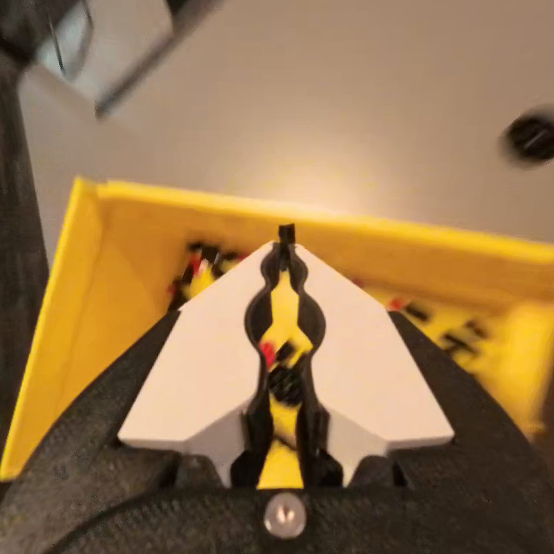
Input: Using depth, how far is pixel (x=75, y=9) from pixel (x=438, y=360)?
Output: 62.1 cm.
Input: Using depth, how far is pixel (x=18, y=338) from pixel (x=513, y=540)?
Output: 224.8 cm.
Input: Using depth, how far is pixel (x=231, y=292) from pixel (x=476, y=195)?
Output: 19.0 cm.
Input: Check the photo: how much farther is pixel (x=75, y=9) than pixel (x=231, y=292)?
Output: 36.9 cm.
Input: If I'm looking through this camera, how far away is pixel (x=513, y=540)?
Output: 4.9 cm.
